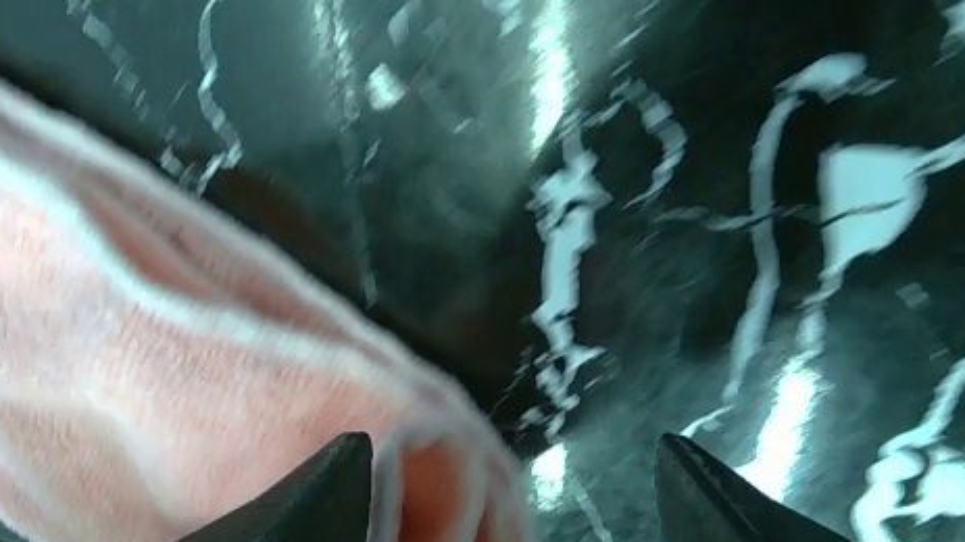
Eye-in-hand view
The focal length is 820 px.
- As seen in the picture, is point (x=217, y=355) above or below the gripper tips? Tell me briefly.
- In the picture, point (x=217, y=355) is above the gripper tips.
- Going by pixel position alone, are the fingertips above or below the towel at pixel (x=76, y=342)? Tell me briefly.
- The fingertips appear below the towel at pixel (x=76, y=342) in the image.
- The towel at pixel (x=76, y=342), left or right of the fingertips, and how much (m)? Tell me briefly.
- My estimate is 0.095 metres to the left.
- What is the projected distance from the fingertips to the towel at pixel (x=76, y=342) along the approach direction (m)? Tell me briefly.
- I'd say 0.033 metres.
